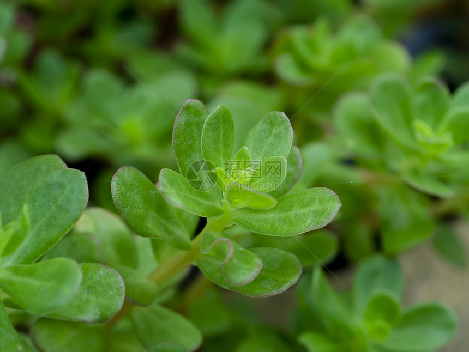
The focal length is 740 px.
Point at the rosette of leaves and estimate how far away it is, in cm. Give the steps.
Position in the image: (226, 201)
Edges: (121, 168), (324, 225)
Size in pixels = √((324 − 121)² + (225 − 168)²) = 211 px
True size ≈ 4.4 cm
Depth = focal length × true size ÷ size in pixels = 740 × 4.4 ÷ 211 = 15.4 cm
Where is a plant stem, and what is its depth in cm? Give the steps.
Position in the image: (176, 263)
Edges: (107, 326), (229, 214)
Size in pixels = √((229 − 107)² + (326 − 214)²) = 166 px
True size ≈ 3.8 cm
Depth = focal length × true size ÷ size in pixels = 740 × 3.8 ÷ 166 = 16.9 cm
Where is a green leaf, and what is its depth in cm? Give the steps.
Position in the image: (291, 213)
Edges: (235, 223), (340, 204)
Size in pixels = √((340 − 235)² + (223 − 204)²) = 107 px
True size ≈ 2.2 cm
Depth = focal length × true size ÷ size in pixels = 740 × 2.2 ÷ 107 = 15.2 cm
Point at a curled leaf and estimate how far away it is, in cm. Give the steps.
Position in the image: (232, 259)
Edges: (203, 235), (254, 278)
Size in pixels = √((254 − 203)² + (278 − 235)²) = 67 px
True size ≈ 1.3 cm
Depth = focal length × true size ÷ size in pixels = 740 × 1.3 ÷ 67 = 14.4 cm
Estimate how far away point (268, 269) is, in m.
0.157
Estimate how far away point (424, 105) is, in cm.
22.0
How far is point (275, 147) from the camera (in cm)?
15.4
